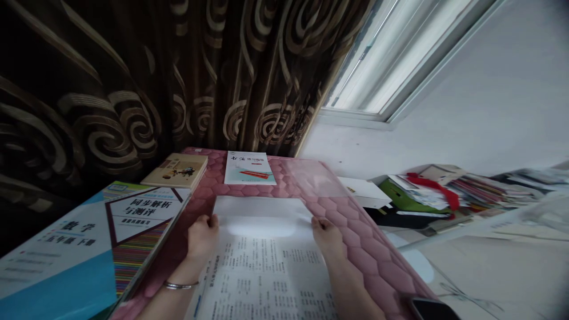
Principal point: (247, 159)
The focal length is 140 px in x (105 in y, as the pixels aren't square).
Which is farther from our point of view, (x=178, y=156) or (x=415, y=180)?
(x=415, y=180)

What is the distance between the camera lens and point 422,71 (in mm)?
658

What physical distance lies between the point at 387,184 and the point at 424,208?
279 millimetres

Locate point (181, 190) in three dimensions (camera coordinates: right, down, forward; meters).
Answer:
(-0.185, 0.117, 0.393)

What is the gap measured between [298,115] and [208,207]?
0.626 metres

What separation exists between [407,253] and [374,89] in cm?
161.6

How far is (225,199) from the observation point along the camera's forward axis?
461 millimetres

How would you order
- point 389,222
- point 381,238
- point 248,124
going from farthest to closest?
1. point 389,222
2. point 248,124
3. point 381,238

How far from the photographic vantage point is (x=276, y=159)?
2.484 ft

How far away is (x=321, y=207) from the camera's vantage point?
0.489m

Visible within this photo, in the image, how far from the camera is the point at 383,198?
3.108 ft

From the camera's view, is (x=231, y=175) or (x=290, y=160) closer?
(x=231, y=175)

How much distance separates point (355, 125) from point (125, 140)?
3.553 feet

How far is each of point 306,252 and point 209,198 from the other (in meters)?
0.327

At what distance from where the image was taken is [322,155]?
1028 millimetres

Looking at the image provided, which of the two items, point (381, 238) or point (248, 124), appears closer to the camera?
point (381, 238)

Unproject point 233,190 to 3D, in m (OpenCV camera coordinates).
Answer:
(-0.050, 0.154, 0.521)

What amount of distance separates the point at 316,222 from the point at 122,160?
0.574 metres

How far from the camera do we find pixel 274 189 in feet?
1.792

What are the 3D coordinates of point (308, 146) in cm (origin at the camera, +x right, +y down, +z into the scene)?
(42.6, -12.1, 97.7)

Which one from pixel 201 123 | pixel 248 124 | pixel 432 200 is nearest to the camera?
pixel 201 123

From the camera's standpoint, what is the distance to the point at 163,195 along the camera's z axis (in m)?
0.377

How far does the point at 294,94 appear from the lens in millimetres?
552
